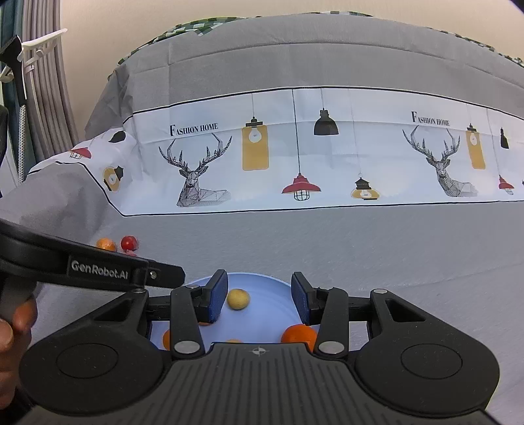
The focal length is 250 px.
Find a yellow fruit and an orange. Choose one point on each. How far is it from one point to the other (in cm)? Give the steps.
Yellow fruit: at (238, 298), depth ≈ 26.8 cm
Orange: at (300, 337), depth ≈ 20.7 cm
Offset in the image plane ≈ 6.5 cm
Depth offset = 26.8 − 20.7 = 6.1 cm
Distance = √(offset in the image plane² + depth offset²) = √(6.5² + 6.1²) = 8.9 cm
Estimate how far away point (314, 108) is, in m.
0.52
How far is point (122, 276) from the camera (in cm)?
10.8
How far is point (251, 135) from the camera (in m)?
0.55
